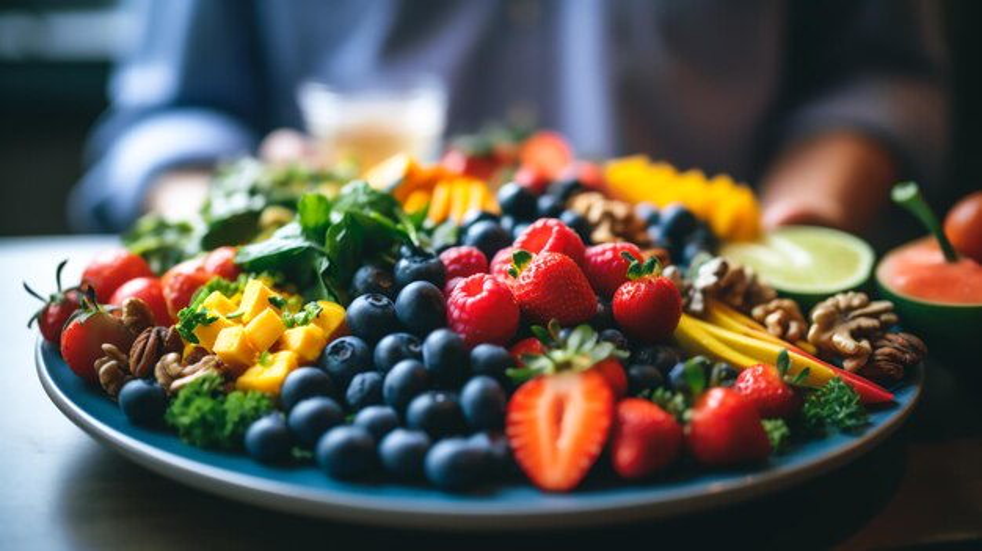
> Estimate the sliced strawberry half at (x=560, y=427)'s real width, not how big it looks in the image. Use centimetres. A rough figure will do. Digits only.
3
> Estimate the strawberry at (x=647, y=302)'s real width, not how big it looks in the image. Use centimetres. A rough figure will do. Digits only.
2
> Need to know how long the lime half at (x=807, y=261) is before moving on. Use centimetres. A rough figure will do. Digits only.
6
